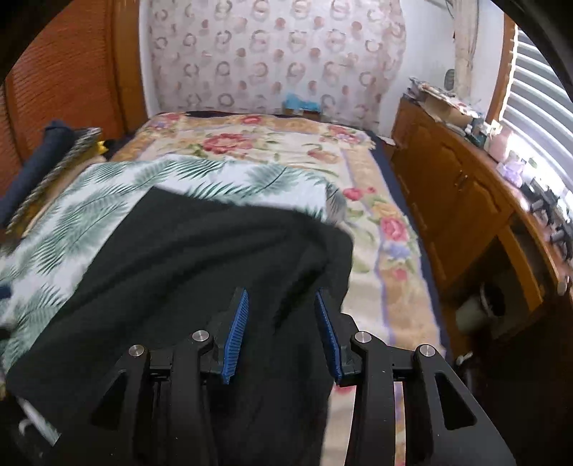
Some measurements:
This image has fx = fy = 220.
**Question:** what depth is point (x=405, y=242) at
(a) 13.6 cm (b) 29.2 cm (c) 133.8 cm (d) 62.5 cm
**Answer:** d

**Question:** Point (x=351, y=327) or point (x=161, y=284), farther from camera?
(a) point (x=351, y=327) (b) point (x=161, y=284)
**Answer:** b

**Question:** Distance from camera: which is greater, point (x=369, y=316) or point (x=184, y=359)?
(a) point (x=184, y=359) (b) point (x=369, y=316)
**Answer:** b

**Question:** How much distance separates the camera from point (x=357, y=140)?
(a) 112.1 cm (b) 53.1 cm
**Answer:** a

**Question:** What's the depth of point (x=143, y=109) in this frame?
(a) 311.0 cm (b) 587.0 cm (c) 164.7 cm (d) 87.3 cm
**Answer:** c

